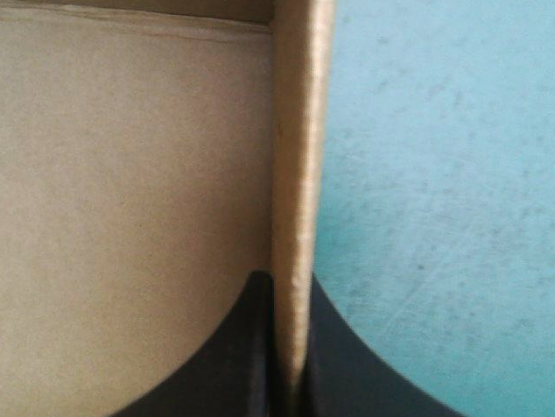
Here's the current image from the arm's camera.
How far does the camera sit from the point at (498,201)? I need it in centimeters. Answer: 18.0
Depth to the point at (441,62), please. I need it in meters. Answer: 0.170
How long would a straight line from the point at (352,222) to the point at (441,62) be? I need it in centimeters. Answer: 7.3
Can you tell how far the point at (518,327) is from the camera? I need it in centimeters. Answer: 19.0
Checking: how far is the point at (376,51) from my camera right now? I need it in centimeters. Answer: 16.9
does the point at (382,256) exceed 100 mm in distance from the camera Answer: Yes
